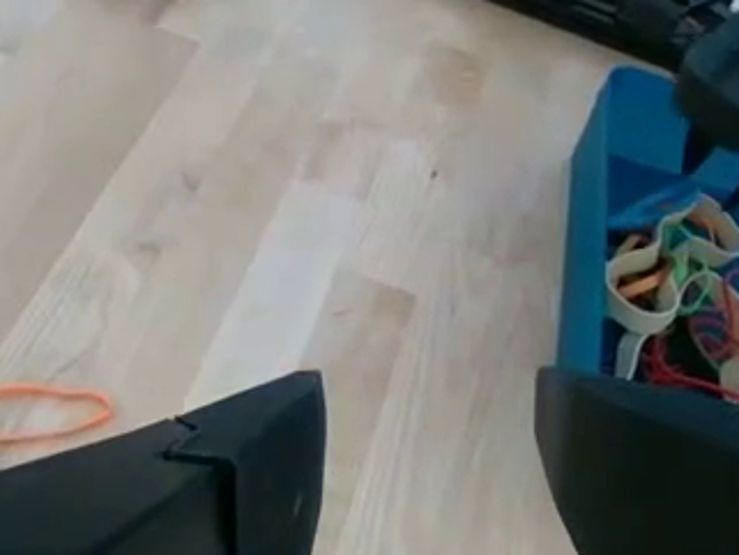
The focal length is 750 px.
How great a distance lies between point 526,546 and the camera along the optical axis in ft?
1.21

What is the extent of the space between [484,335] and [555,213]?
0.360 ft

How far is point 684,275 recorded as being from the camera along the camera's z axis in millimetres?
432

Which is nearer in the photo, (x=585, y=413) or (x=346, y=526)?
(x=585, y=413)

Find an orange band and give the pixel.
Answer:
(21, 415)

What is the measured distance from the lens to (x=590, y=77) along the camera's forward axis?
563mm

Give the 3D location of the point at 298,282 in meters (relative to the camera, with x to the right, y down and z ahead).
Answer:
(-0.040, 0.002, 0.418)

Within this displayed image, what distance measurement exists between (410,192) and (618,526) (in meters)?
0.39

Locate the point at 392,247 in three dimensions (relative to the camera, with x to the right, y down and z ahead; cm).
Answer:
(1.3, -1.8, 44.3)

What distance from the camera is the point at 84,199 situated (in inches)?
16.34

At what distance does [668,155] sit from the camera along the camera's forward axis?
20.21 inches

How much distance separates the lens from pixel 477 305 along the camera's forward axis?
43.5 cm

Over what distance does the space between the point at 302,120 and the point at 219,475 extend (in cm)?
43.5

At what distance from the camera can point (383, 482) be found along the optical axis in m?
0.37

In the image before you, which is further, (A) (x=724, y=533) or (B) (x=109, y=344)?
(B) (x=109, y=344)

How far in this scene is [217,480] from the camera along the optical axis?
2.41 inches

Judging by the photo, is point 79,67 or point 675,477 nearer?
point 675,477

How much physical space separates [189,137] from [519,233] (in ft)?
0.70
